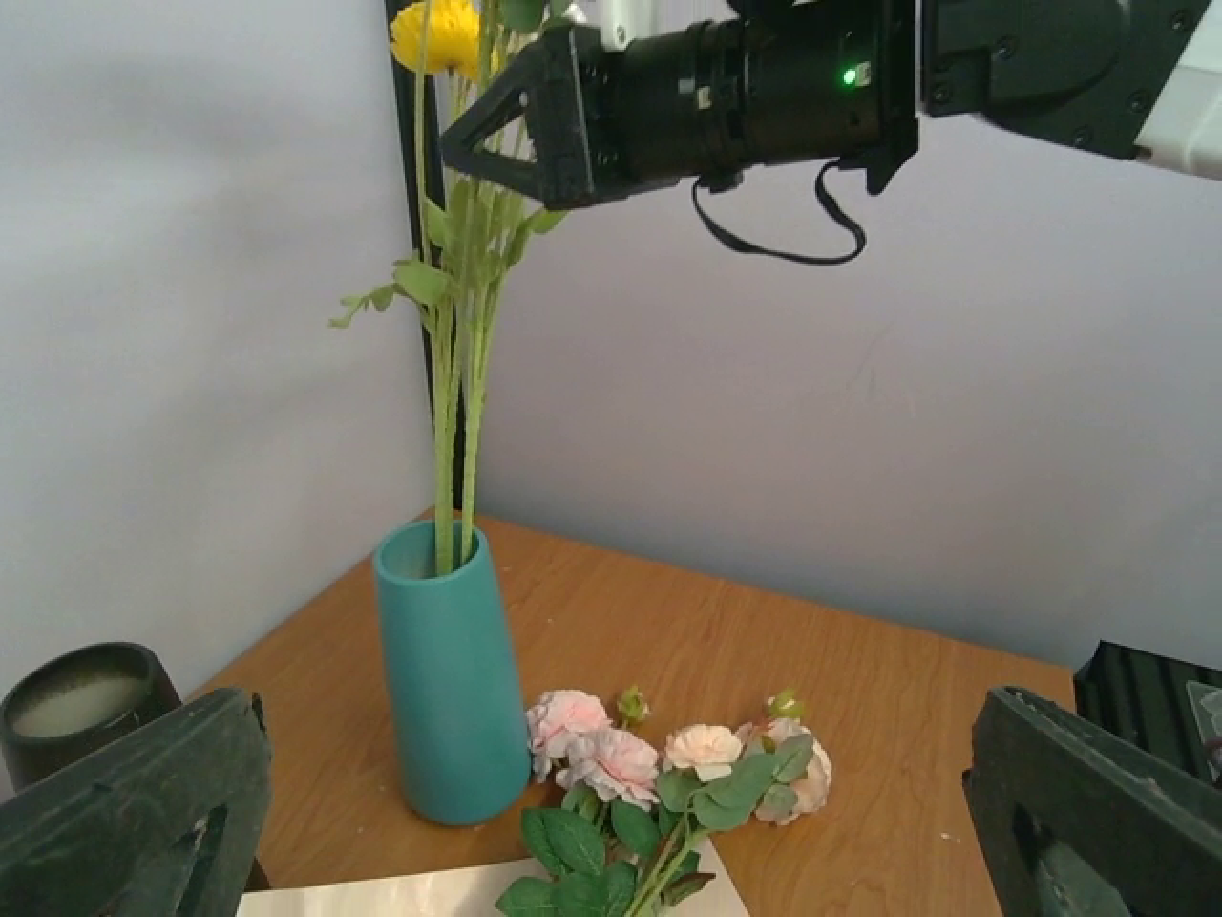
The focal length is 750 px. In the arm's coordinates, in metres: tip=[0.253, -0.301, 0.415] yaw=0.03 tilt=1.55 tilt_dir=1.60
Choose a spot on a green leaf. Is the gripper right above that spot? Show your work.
Green leaf: at (634, 826)
Spot straight below the gripper: below the image
Offset right in the image ≈ 0.009 m
Offset up in the image ≈ 0.266 m
Image right, in the arm's axes = (cos(yaw), sin(yaw)) = (cos(0.03), sin(0.03)) = (1.000, 0.030)
Image up, in the arm's axes = (-sin(yaw), cos(yaw)) = (-0.030, 1.000)
Move = offset right · image right + offset up · image up = 0.009 · (1.000, 0.030) + 0.266 · (-0.030, 1.000) = (0.001, 0.266) m
Target = tip + move = (0.253, -0.301) + (0.001, 0.266) = (0.254, -0.035) m
Length of the move = √(0.001² + 0.266²) = 0.266 m
Lined up (within 0.02 m)? 0.266 ≥ 0.02, so no
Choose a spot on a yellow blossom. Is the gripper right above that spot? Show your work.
Yellow blossom: at (451, 48)
Spot straight below the gripper: below the image
Offset right in the image ≈ -0.091 m
Offset up in the image ≈ 0.417 m
Image right, in the arm's axes = (cos(yaw), sin(yaw)) = (cos(0.03), sin(0.03)) = (1.000, 0.030)
Image up, in the arm's axes = (-sin(yaw), cos(yaw)) = (-0.030, 1.000)
Move = offset right · image right + offset up · image up = -0.091 · (1.000, 0.030) + 0.417 · (-0.030, 1.000) = (-0.104, 0.414) m
Target = tip + move = (0.253, -0.301) + (-0.104, 0.414) = (0.149, 0.113) m
Length of the move = √((-0.104)² + 0.414²) = 0.427 m
Lined up (within 0.02 m)? 0.427 ≥ 0.02, so no
